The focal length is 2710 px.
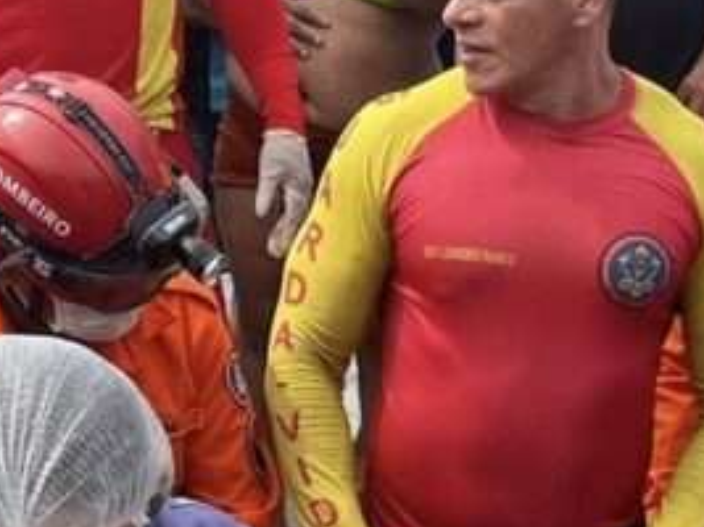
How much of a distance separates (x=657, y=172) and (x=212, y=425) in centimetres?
76

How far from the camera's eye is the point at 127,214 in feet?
11.2

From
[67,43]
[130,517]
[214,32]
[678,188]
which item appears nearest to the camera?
[130,517]

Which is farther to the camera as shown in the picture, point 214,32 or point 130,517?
point 214,32

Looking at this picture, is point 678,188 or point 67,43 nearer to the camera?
point 678,188

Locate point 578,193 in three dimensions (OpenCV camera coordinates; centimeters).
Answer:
(32, -10, 386)

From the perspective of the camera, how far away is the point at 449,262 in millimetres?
3876

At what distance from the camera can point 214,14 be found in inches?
206

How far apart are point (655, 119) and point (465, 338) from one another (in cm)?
42

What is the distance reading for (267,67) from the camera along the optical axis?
4.98m

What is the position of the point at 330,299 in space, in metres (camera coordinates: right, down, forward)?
(-0.03, 0.05, 3.96)

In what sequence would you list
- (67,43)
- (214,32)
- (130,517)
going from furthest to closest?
1. (214,32)
2. (67,43)
3. (130,517)

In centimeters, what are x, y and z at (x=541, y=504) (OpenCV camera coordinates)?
(28, 35, 396)

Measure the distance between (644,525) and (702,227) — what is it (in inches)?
19.3

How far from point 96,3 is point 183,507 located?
204 cm

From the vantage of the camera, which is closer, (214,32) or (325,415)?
(325,415)

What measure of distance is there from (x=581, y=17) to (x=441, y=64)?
216cm

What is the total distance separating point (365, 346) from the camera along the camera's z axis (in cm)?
421

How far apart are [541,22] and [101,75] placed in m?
1.35

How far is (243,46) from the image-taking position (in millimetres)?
5023

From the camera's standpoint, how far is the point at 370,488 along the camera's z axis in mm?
4121

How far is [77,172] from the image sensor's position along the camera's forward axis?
3.38 metres

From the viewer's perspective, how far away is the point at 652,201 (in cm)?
387
